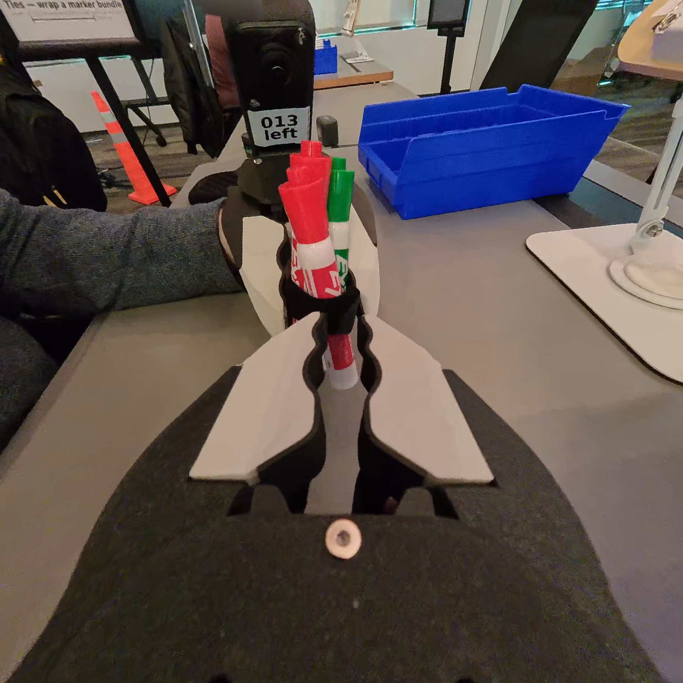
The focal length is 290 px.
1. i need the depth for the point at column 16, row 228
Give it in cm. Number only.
26.6
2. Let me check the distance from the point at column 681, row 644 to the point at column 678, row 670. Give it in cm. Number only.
1.0
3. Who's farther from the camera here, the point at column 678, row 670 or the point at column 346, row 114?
point at column 346, row 114
